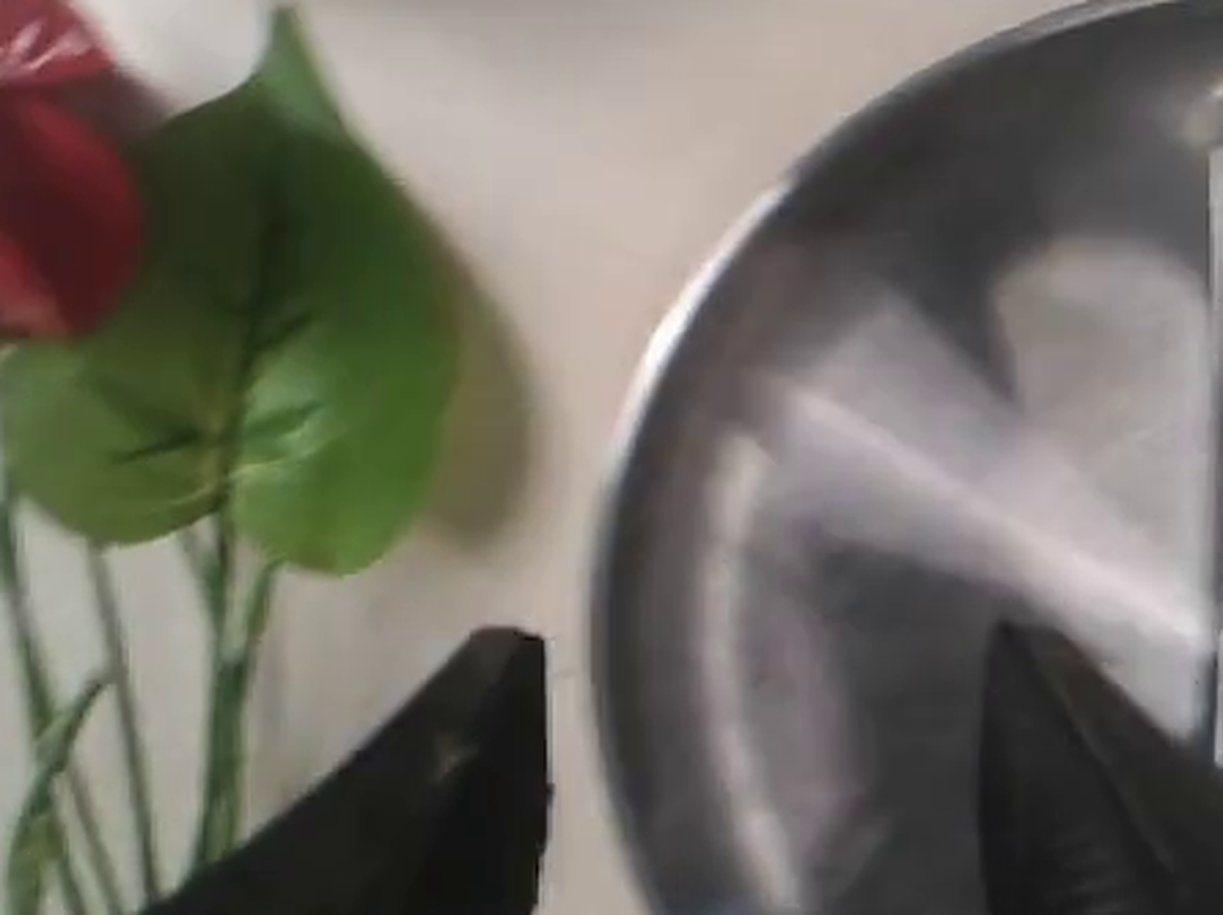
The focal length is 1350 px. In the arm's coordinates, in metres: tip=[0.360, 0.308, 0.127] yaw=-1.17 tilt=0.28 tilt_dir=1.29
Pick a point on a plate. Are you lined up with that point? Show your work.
Plate: pixel (938, 408)
Going straight down, the gripper lands at: (916, 419)
Error right in the image ≈ 0.004 m
Error up in the image ≈ 0.002 m
Image right, in the arm's axes = (cos(yaw), sin(yaw)) = (cos(-1.17), sin(-1.17)) = (0.390, -0.921)
Image up, in the arm's axes = (-sin(yaw), cos(yaw)) = (0.921, 0.390)
Move = error right × image right + error up × image up = 0.004 × (0.390, -0.921) + 0.002 × (0.921, 0.390) = (0.003, -0.003) m
Target = tip + move = (0.360, 0.308) + (0.003, -0.003) = (0.363, 0.305) m
Length of the move = √(0.003² + (-0.003)²) = 0.004 m
Lined up (within 0.02 m)? 0.004 < 0.02, so yes
